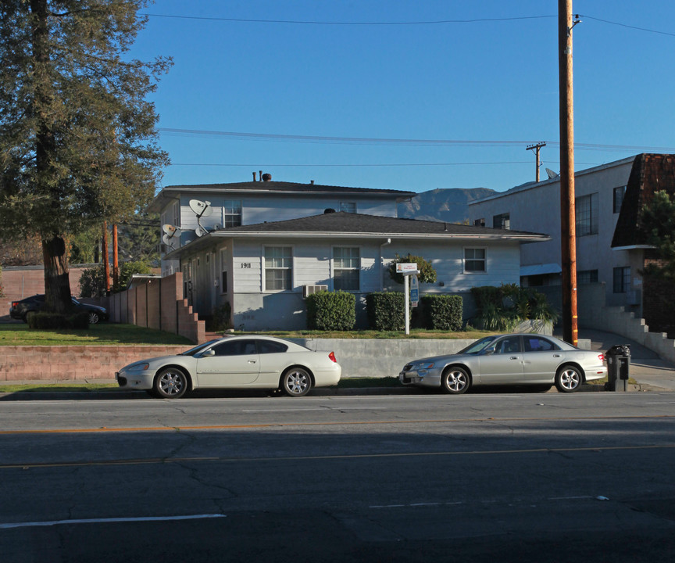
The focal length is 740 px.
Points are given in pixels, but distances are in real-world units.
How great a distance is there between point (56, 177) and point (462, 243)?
47.4ft

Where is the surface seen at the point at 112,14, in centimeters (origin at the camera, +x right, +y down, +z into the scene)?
(-780, -926, 2567)

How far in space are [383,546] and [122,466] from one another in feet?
12.7

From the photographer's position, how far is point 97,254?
7181cm

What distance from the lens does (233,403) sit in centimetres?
1542

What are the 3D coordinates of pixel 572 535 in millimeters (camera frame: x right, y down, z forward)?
(1921, 2075, 6051)

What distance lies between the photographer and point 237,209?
113 feet

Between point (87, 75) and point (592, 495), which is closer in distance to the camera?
point (592, 495)

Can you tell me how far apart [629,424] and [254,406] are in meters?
6.97

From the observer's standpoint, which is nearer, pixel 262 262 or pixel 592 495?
pixel 592 495

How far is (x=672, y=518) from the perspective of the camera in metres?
6.59

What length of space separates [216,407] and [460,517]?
28.6 ft

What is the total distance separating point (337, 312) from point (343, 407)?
10198 millimetres

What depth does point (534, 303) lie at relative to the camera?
27047 mm

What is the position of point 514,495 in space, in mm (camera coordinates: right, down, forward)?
(1747, 2110, 7301)

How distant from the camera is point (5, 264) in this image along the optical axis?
6250 centimetres

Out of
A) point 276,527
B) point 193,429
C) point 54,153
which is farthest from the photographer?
point 54,153

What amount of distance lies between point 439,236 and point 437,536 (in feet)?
69.8

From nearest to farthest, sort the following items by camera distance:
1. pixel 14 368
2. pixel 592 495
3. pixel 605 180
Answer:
1. pixel 592 495
2. pixel 14 368
3. pixel 605 180

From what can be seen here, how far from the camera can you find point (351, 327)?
985 inches

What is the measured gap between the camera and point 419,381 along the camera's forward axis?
1769cm

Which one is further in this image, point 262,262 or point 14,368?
point 262,262

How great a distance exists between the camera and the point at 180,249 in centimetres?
3030
